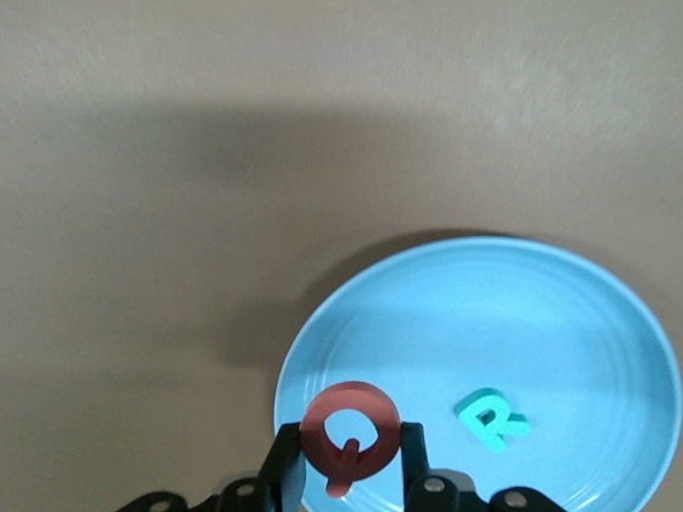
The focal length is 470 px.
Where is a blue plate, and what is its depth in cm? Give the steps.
Location: (517, 317)
Edges: (321, 306), (679, 426)
Apparent size = sqrt((679 - 321)**2 + (426 - 306)**2) = 378 px
Real size ~ 17.6 cm
Depth = focal length * real size / apparent size = 470 * 17.6 / 378 = 21.9 cm
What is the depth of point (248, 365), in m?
0.25
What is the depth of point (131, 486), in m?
0.28
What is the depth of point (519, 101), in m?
0.20
